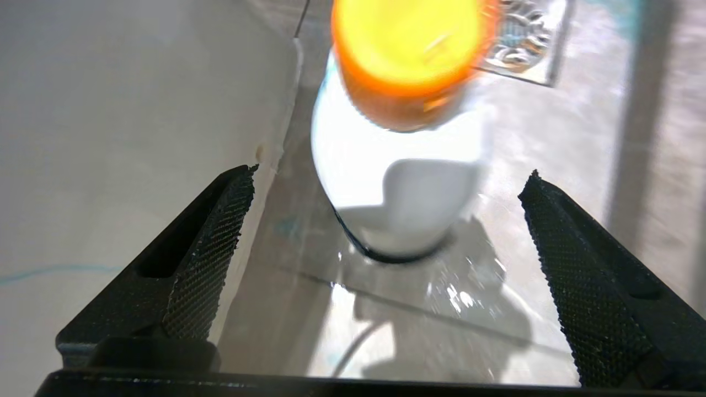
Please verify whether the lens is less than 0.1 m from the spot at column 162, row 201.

no

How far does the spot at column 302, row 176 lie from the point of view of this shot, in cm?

34.7 cm

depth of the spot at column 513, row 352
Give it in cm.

30.1 cm

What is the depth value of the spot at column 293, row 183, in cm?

34.7 cm

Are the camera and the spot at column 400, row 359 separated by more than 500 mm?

no

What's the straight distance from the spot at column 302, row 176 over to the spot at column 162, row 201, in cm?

14.0 cm

